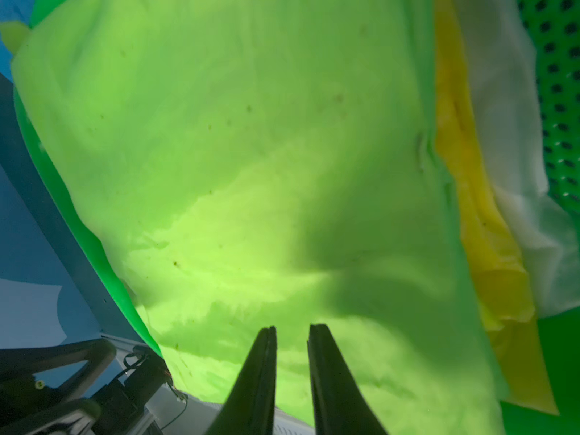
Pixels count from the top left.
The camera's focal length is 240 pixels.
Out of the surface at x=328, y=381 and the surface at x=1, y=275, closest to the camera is the surface at x=328, y=381.
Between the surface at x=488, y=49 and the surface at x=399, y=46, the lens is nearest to the surface at x=399, y=46.
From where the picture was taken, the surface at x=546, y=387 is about 96 mm away.
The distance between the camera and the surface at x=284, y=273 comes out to 107 mm.
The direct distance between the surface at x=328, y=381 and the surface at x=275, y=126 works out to 72 mm.
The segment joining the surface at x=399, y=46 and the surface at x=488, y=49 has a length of 63 mm.
